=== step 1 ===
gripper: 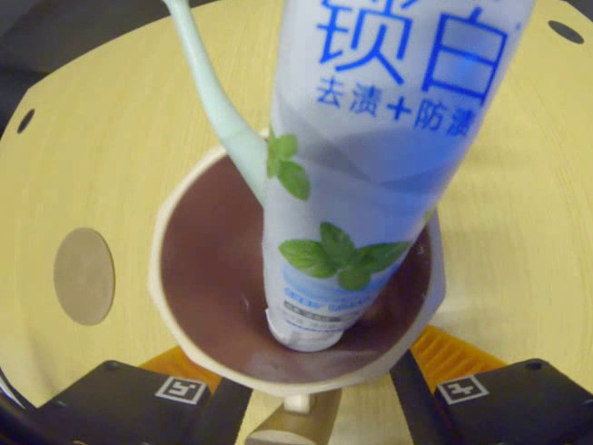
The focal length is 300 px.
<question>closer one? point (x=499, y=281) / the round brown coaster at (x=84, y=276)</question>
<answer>point (x=499, y=281)</answer>
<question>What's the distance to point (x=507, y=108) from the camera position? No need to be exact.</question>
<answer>17 cm</answer>
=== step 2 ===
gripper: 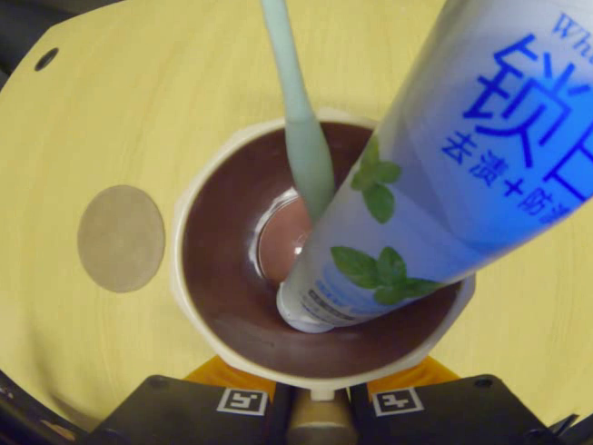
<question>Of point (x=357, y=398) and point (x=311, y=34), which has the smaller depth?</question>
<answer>point (x=357, y=398)</answer>
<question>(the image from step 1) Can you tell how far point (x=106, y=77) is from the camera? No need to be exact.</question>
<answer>27 cm</answer>
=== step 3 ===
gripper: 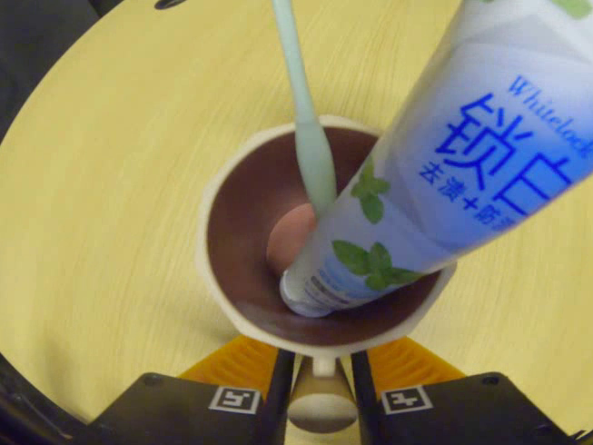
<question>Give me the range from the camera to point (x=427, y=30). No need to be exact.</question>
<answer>23 cm</answer>
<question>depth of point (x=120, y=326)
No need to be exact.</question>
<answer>22 cm</answer>
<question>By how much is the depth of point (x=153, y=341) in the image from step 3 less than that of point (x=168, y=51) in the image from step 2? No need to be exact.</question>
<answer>5 cm</answer>
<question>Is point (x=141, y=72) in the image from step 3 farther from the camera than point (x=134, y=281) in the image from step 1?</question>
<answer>yes</answer>
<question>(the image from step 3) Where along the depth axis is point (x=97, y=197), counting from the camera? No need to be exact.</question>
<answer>23 cm</answer>
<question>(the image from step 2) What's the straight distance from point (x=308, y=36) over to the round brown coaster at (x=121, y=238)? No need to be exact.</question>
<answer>30 cm</answer>
